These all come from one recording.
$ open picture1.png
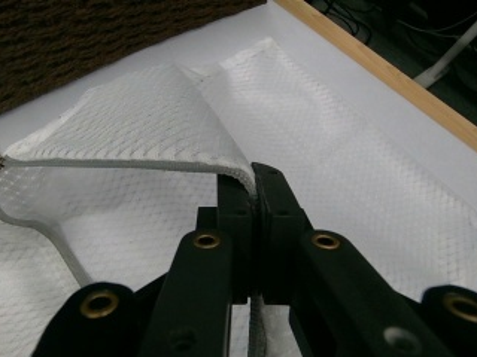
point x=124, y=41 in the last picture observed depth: 0.280 m
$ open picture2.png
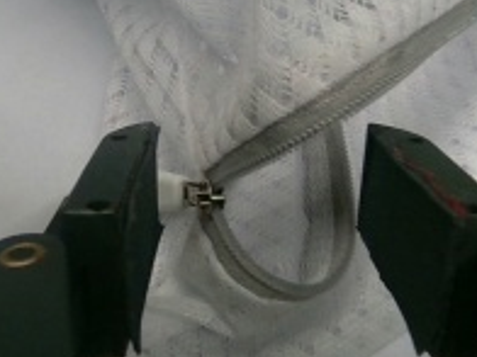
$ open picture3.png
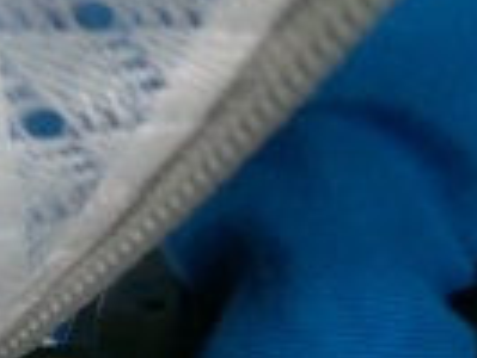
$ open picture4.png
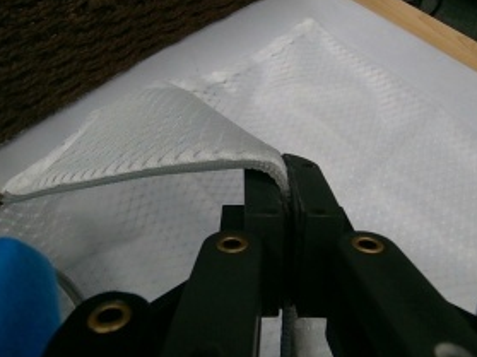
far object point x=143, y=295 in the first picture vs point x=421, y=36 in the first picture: Point x=421, y=36 in the first picture
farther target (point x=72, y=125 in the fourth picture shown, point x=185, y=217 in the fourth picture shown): Point x=72, y=125 in the fourth picture shown
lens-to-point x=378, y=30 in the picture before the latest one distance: 0.075 m
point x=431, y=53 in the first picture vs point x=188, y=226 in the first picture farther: Point x=431, y=53 in the first picture
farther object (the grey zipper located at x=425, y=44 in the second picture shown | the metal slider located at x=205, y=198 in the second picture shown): The grey zipper
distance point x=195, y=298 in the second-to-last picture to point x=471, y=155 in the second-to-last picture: 0.032 m
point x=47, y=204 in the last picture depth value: 0.233 m
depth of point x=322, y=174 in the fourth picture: 0.100 m
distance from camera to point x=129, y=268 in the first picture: 0.209 m
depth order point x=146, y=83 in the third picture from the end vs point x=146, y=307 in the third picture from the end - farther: Point x=146, y=83 in the third picture from the end
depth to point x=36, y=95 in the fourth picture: 0.252 m
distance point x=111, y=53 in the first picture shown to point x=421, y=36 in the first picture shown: 1.852 m
